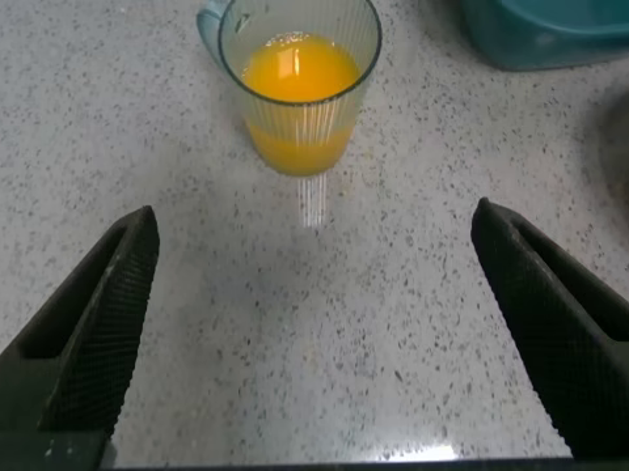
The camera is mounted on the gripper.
What depth does the camera see pixel (541, 158) at? 0.319 m
Estimate depth: the cup @ (292, 83). 0.255 m
Find the depth of pixel (575, 162). 0.318 m
Does pixel (616, 407) lie farther from the camera than pixel (244, 314)? no
Find the distance between pixel (262, 166) and the camera. 0.313 m
Straight-line distance, the cup @ (292, 83) to pixel (575, 162)? 0.215 m
I want to know how far pixel (218, 253) is from the camera. 0.295 m
